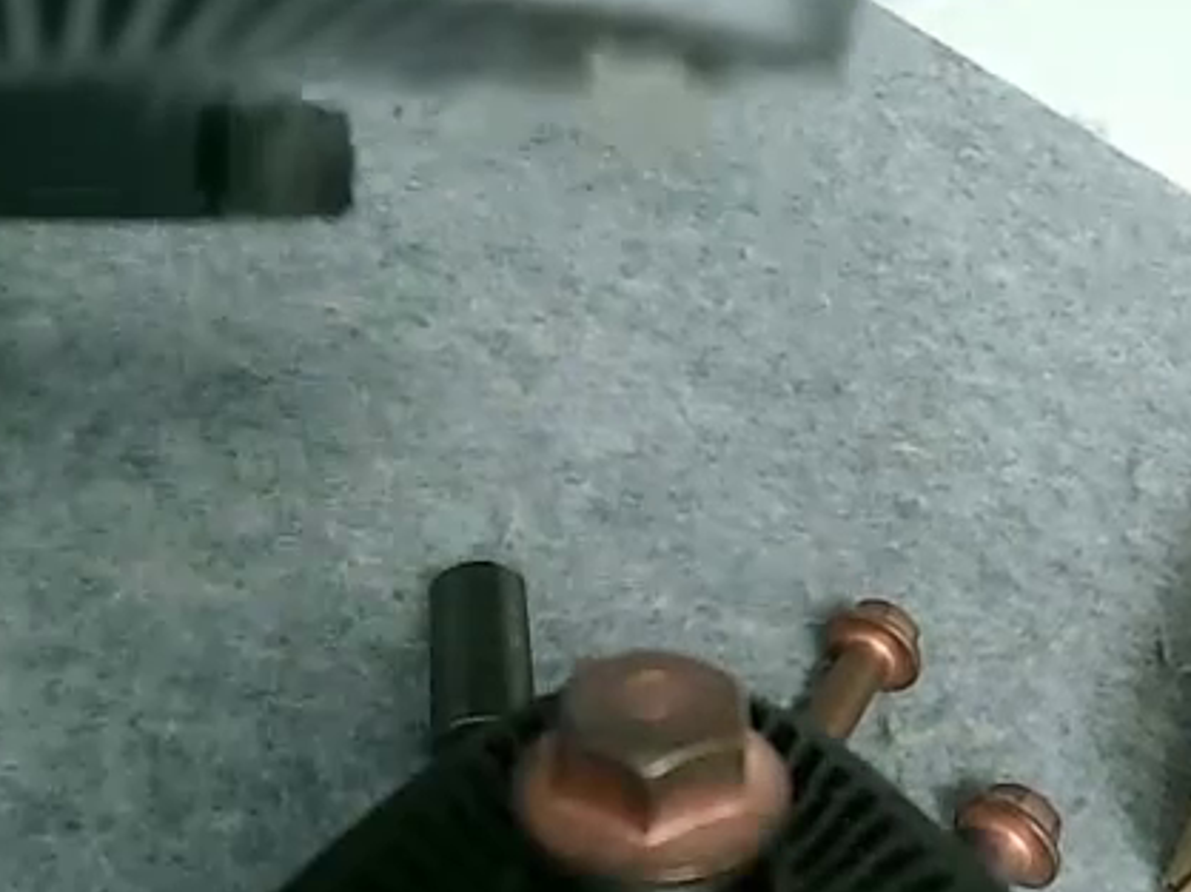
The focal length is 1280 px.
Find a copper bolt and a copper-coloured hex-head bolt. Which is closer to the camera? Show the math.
Copper bolt: at (651, 785), depth ~ 9.8 cm
Copper-coloured hex-head bolt: at (1007, 822), depth ~ 22.7 cm
Compare the depths: 9.8 < 22.7
Answer: copper bolt
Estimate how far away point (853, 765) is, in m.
0.11
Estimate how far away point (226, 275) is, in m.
0.29
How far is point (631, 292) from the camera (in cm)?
32.3
